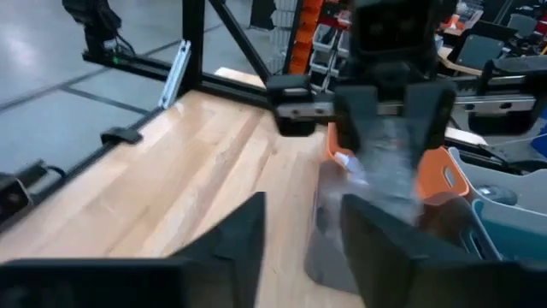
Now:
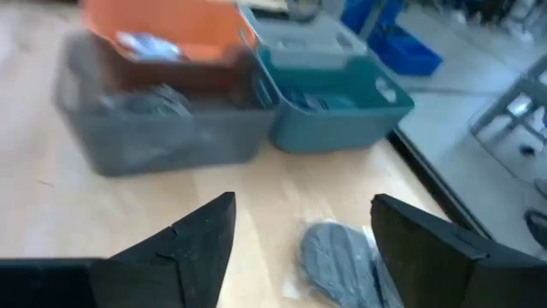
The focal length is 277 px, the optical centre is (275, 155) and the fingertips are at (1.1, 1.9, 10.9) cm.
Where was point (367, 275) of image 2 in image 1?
out of view
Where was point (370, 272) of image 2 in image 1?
out of view
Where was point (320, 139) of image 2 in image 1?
out of view
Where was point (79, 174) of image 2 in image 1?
[295, 270]
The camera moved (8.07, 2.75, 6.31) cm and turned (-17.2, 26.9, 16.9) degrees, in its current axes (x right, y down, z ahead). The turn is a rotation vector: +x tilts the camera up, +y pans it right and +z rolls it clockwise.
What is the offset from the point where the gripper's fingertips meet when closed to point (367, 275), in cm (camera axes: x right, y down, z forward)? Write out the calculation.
In image 1: out of view, so can't triangulate
Depth by eye ≈ 25.5 cm
Right of the camera ≈ 8.6 cm
Down from the camera ≈ 11.2 cm
From the fingertips = (right, down, depth) − fingertips = (8.6, 11.2, 25.5) − (1.1, 1.9, 10.9) = (7.5, 9.3, 14.6) cm
Between the fingers? no
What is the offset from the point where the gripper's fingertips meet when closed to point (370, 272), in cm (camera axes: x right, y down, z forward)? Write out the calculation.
In image 1: out of view, so can't triangulate
Depth by eye ≈ 26.0 cm
Right of the camera = (x − centre x) × depth / focal length = (370 − 275) × 26.0 / 277 = 8.9 cm
Down from the camera = (y − centre y) × depth / focal length = (272 − 155) × 26.0 / 277 = 11.0 cm
From the fingertips = (right, down, depth) − fingertips = (8.9, 11.0, 26.0) − (1.1, 1.9, 10.9) = (7.8, 9.1, 15.1) cm
Between the fingers? no
